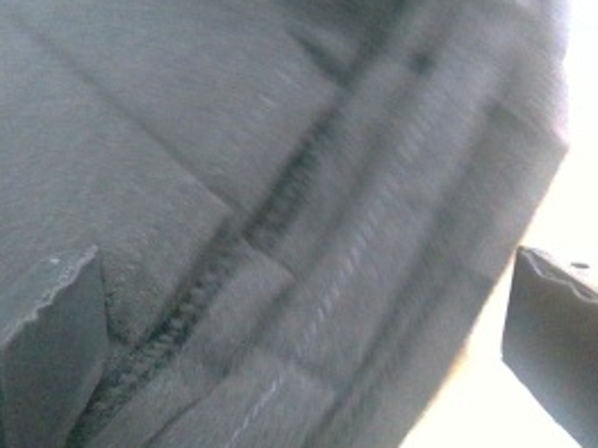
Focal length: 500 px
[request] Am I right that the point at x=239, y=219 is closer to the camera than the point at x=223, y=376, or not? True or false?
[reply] False.
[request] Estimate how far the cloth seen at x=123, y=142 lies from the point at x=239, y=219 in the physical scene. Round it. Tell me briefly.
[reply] Roughly 4 centimeters.
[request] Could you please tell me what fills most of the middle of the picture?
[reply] It is a piece of dark grey fabric with stitched seams.
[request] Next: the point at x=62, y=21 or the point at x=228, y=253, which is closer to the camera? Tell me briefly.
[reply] the point at x=228, y=253
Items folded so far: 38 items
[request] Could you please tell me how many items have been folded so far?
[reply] So far, 38 items have been folded.
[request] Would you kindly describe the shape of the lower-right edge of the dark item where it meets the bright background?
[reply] It is a mostly straight edge running diagonally.
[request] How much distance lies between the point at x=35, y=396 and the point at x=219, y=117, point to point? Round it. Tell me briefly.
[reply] Approximately 10 centimeters.
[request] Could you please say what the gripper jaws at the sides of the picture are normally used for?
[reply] They are normally used for grasping and holding objects.
